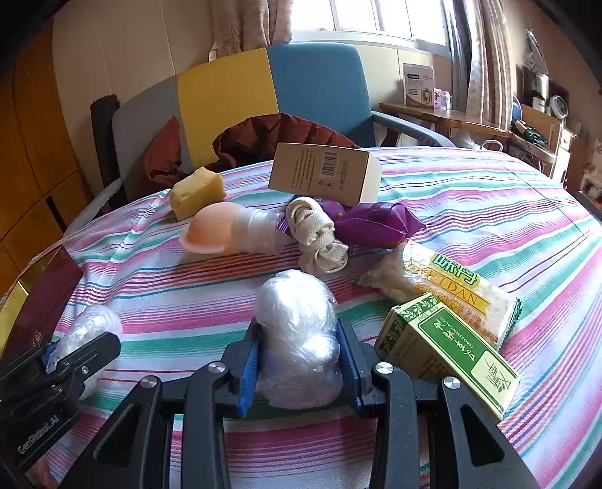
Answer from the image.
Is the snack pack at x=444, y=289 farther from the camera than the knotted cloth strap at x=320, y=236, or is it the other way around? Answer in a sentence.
The knotted cloth strap is further away.
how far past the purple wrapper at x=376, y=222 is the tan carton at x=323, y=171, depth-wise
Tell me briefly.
About 0.051 metres.
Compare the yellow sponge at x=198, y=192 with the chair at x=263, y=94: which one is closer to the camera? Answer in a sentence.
The yellow sponge is nearer the lens.
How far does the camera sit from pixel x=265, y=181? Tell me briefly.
0.301 metres.
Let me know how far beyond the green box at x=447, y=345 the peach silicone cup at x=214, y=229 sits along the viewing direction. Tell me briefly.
By about 0.094 metres.
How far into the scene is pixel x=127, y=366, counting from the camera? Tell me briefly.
About 0.115 metres from the camera.
